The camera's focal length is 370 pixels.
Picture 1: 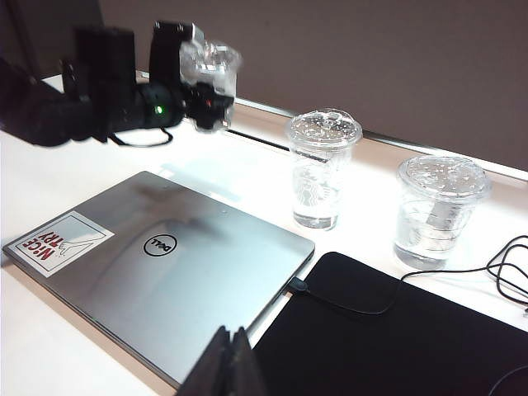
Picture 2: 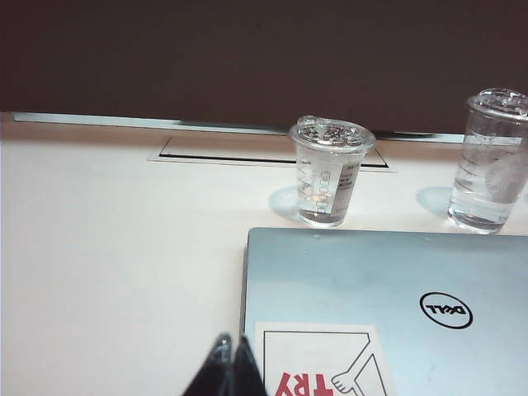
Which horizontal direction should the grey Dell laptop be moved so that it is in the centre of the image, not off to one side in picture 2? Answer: Left.
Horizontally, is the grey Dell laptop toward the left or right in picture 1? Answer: Left.
